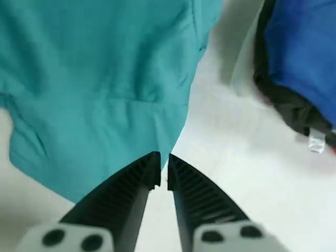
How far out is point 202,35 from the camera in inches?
8.49

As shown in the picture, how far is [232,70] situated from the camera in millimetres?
223

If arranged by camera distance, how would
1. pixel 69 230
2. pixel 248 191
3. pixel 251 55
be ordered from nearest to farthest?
pixel 69 230 → pixel 251 55 → pixel 248 191

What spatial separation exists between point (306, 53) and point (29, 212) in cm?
25.3

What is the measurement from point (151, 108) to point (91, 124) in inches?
2.19

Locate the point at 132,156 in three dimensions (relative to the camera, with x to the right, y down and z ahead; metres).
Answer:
(-0.039, 0.029, 0.221)

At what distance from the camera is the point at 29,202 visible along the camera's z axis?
8.41 inches

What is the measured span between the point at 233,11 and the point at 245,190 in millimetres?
171

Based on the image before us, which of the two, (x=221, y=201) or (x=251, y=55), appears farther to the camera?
(x=251, y=55)

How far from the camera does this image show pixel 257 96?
0.19 meters

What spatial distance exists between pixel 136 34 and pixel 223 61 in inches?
3.22

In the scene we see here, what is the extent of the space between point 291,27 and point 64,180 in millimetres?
215

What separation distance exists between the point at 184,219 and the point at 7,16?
0.715 feet

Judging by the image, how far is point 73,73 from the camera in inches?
8.14

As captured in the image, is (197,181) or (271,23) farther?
(271,23)

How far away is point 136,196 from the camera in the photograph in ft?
0.32

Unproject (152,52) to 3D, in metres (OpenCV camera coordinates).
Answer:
(-0.019, -0.066, 0.210)

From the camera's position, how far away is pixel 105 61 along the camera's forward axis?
0.21 m

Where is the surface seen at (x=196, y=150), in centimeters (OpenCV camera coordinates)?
(2.1, 2.3, 22.8)

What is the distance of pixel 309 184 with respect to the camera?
246 millimetres

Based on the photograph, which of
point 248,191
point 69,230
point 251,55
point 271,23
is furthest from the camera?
point 248,191

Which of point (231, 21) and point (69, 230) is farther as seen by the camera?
point (231, 21)

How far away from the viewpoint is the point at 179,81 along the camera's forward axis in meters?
0.22
